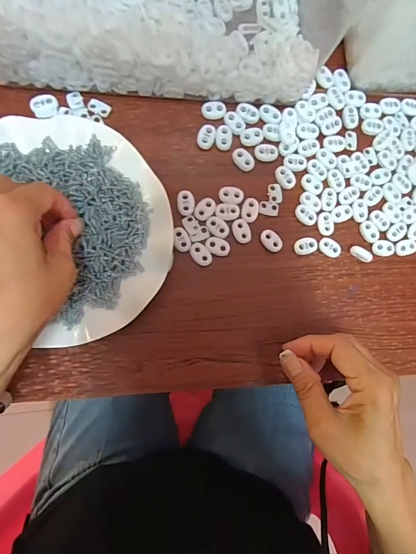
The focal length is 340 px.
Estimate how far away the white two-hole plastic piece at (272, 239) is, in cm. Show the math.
Edge pixels: (271, 230), (271, 252)
Real size ~ 2.1 cm
Size in pixels = 252 - 230 = 22 px
Distance = focal length * real size / size in pixels = 340 * 2.1 / 22 = 32.5 cm
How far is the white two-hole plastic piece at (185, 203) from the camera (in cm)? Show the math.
Edge pixels: (185, 190), (185, 217)
Real size ~ 2.4 cm
Size in pixels = 217 - 190 = 27 px
Distance = focal length * real size / size in pixels = 340 * 2.4 / 27 = 30.2 cm
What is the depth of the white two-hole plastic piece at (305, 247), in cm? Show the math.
Edge pixels: (293, 246), (317, 246)
Real size ~ 2.3 cm
Size in pixels = 317 - 293 = 24 px
Distance = focal length * real size / size in pixels = 340 * 2.3 / 24 = 32.6 cm
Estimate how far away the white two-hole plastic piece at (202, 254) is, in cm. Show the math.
Edge pixels: (192, 244), (209, 265)
Real size ~ 2.5 cm
Size in pixels = sqrt((209 - 192)**2 + (265 - 244)**2) = 27 px
Distance = focal length * real size / size in pixels = 340 * 2.5 / 27 = 31.5 cm
